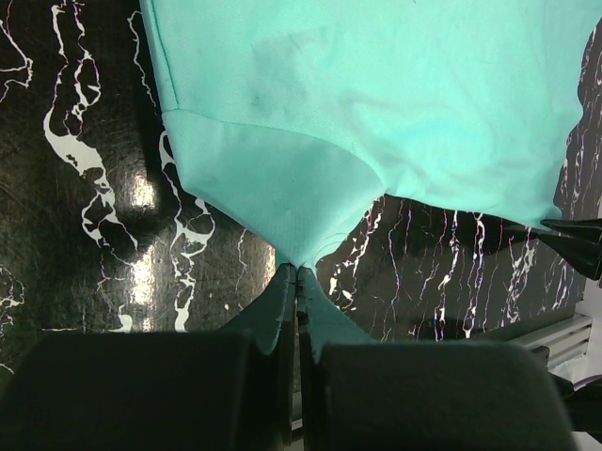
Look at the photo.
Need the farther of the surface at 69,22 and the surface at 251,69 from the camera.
the surface at 251,69
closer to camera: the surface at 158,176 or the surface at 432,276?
the surface at 158,176
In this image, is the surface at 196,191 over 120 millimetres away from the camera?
yes
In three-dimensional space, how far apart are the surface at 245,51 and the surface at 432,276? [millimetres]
approximately 282 millimetres
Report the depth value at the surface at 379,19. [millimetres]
approximately 279 millimetres
